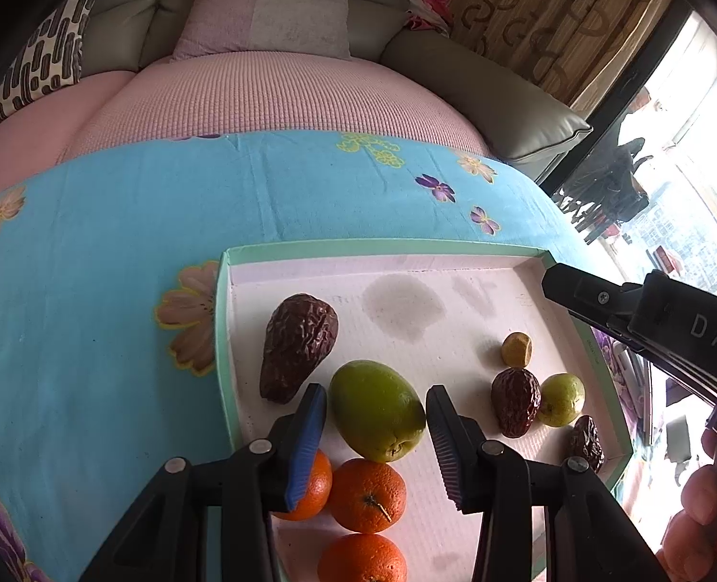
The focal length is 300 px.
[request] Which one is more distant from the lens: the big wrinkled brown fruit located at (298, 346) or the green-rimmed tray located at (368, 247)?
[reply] green-rimmed tray
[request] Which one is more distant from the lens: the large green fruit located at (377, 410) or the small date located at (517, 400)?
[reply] small date
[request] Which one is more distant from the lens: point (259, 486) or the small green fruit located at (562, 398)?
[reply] small green fruit located at (562, 398)
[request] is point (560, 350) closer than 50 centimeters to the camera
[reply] yes
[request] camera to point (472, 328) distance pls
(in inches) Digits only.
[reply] 8.0
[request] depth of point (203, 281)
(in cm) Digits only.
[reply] 16.5
